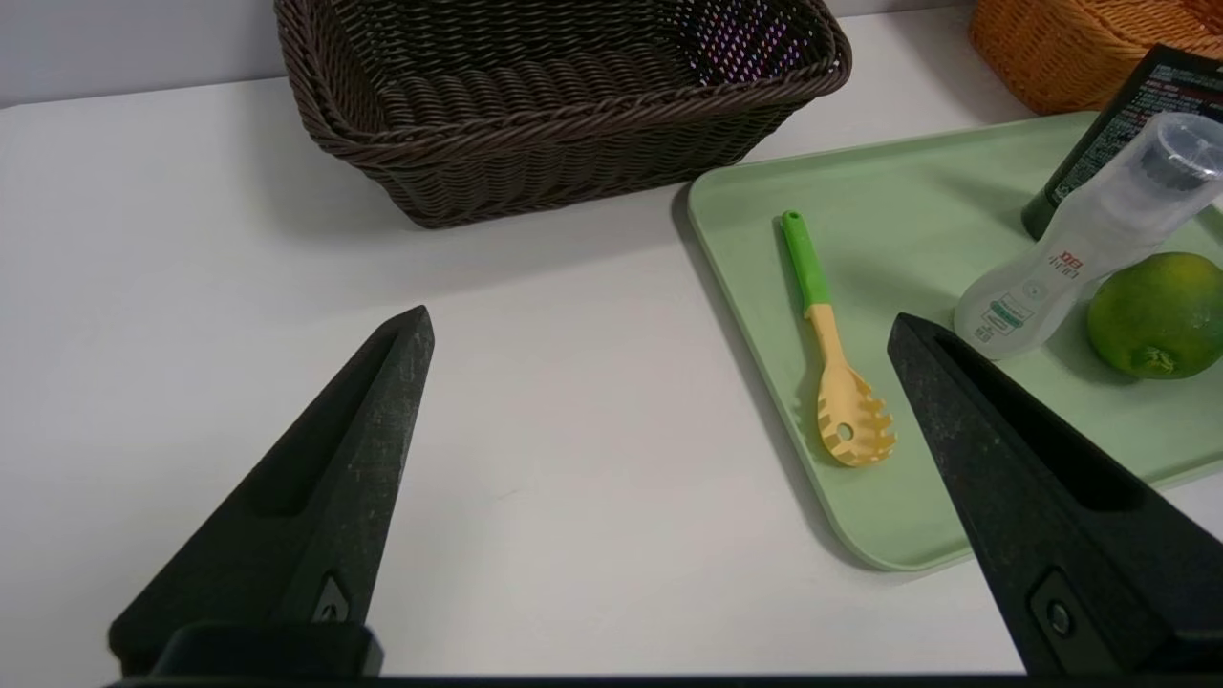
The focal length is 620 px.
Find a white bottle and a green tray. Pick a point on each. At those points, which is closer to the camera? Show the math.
White bottle: pixel (1157, 182), depth ≈ 24.9 cm
Green tray: pixel (911, 204), depth ≈ 42.6 cm
Compare the depths: 24.9 < 42.6
Closer: white bottle
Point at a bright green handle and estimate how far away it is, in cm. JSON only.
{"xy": [808, 270], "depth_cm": 36.9}
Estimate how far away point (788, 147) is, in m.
0.446
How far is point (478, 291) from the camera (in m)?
0.361
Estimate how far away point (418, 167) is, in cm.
29.2
